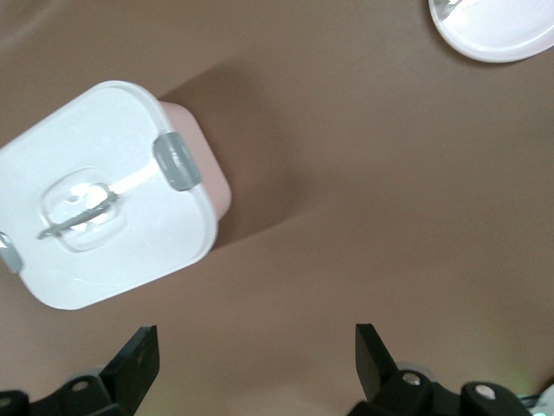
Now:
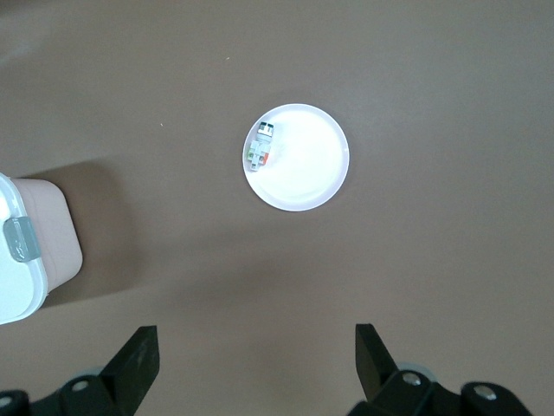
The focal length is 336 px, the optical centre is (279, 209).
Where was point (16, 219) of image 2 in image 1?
[166, 136]
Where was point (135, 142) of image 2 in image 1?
[268, 24]
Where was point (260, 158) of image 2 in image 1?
out of view
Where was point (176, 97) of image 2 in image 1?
out of view
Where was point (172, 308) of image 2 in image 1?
[348, 233]
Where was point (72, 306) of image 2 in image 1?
[227, 250]
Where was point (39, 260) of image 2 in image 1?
[201, 186]
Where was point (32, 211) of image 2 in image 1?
[177, 128]
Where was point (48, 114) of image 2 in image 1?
[155, 20]
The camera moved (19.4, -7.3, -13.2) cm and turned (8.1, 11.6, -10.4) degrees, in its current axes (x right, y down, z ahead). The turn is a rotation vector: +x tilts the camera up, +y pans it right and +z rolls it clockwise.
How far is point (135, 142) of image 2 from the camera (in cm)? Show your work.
Same point in image 1: (268, 24)
Lens distortion: small
With the camera's turn undone = (268, 24) rotated by (-8.1, -11.6, 10.4) degrees = (230, 74)
Shift in x = 230 - 135 = 95 px
Pixels from centre = 230 - 279 = -49 px
Depth = (focal length × move right - pixels from centre × move ahead) / shift = (336 × 19.4 - (-49) × (-13.2)) / 95 = (6518.4 - 646.8) / 95 = 5871.6 / 95 = 61.8 cm
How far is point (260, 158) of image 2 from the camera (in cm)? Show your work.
Same point in image 1: out of view, so can't triangulate
Estimated depth ≈ 57.1 cm
